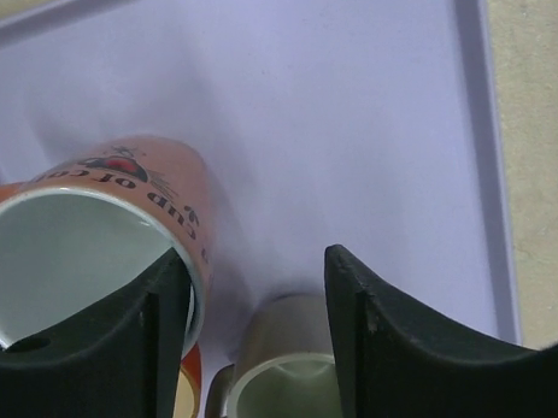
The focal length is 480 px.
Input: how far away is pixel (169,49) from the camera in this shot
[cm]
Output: 18.9
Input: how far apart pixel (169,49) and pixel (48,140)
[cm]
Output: 6.8
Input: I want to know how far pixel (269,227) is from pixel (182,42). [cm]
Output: 9.0
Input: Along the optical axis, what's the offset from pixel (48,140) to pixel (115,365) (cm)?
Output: -13.3
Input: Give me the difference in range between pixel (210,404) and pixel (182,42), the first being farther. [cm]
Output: 3.7
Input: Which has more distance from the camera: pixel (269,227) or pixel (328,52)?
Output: pixel (269,227)
